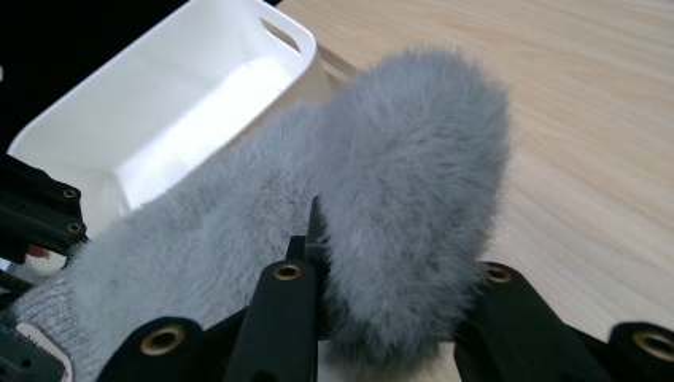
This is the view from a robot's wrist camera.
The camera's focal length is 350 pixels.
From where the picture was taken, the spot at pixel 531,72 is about 315 mm away.
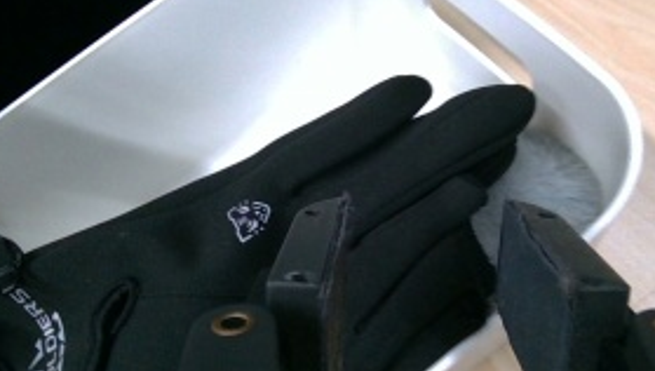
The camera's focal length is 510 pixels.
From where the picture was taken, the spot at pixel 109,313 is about 165 mm away.
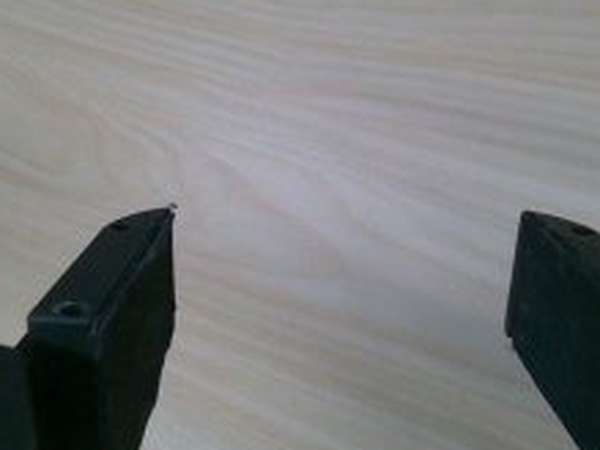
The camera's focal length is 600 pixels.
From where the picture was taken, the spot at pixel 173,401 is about 186 mm away.
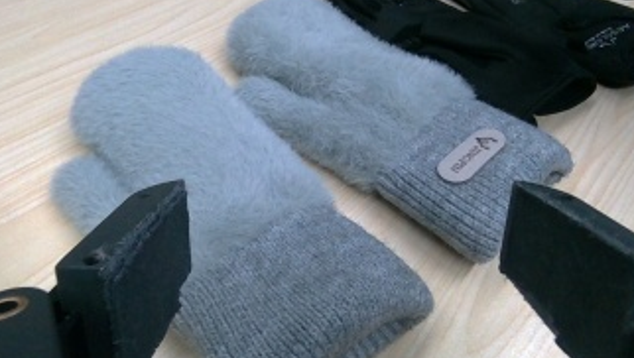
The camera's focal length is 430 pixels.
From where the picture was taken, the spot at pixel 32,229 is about 200 mm away.
